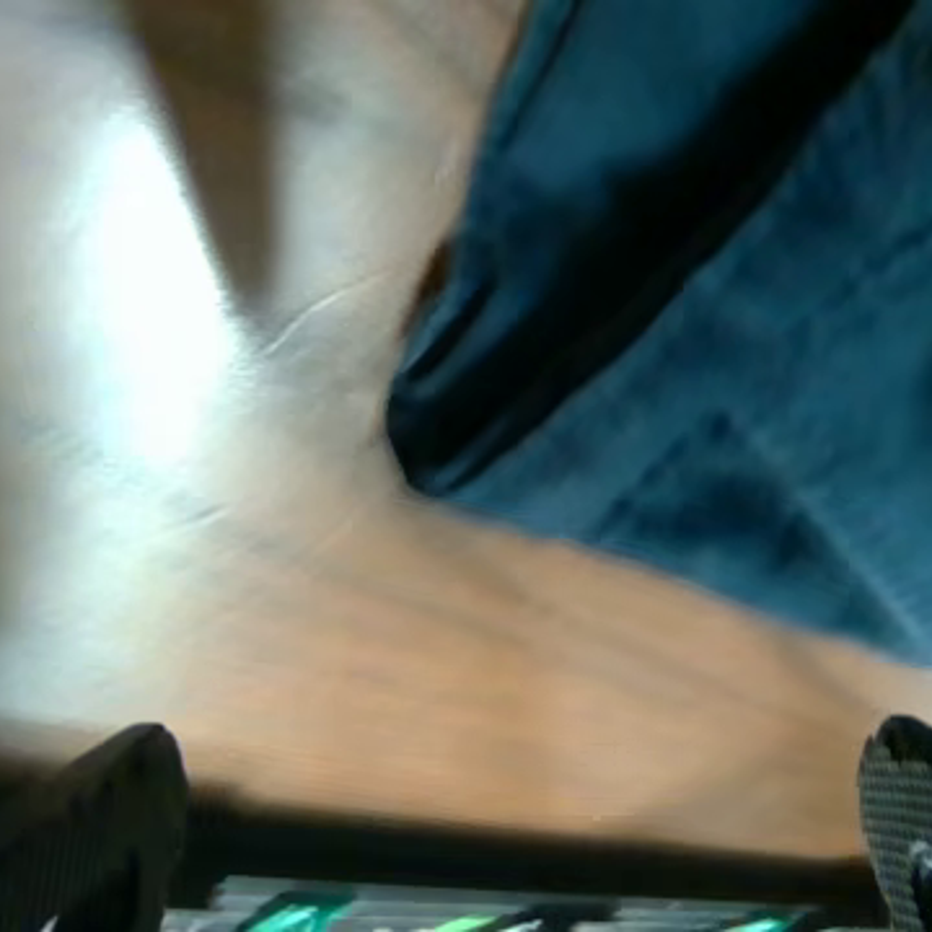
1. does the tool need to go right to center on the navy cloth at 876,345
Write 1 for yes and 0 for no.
1
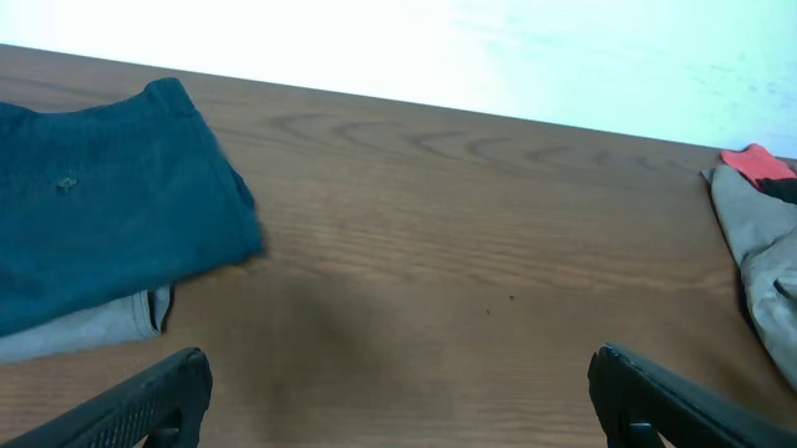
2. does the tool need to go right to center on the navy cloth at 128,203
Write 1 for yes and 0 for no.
0
